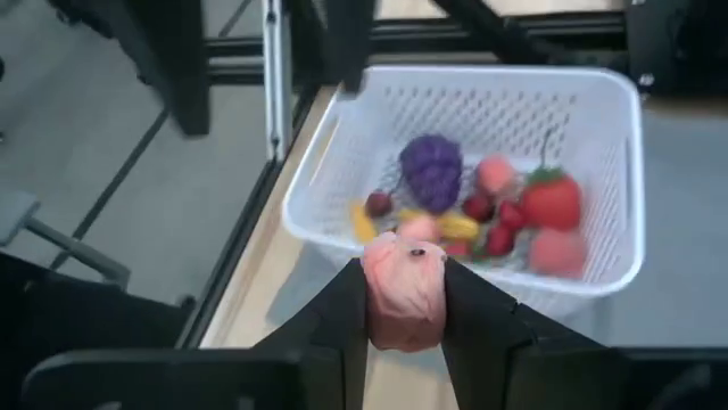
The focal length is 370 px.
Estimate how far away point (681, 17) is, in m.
0.31
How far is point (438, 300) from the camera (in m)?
0.09
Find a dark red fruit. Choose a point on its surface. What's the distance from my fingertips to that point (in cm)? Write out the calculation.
Where the fingertips would meet: at (401, 270), depth ≈ 10.9 cm
Dark red fruit: at (512, 215), depth ≈ 26.2 cm
Forward = object depth - fingertip depth = 26.2 - 10.9 = 15.3 cm
Right of the fingertips ≈ 9.4 cm
Down from the fingertips ≈ -1.2 cm
Straight-line distance = √(forward² + right² + down²) = √(15.3² + 9.4² + (-1.2)²) = 18.0 cm
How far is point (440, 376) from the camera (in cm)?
23.8
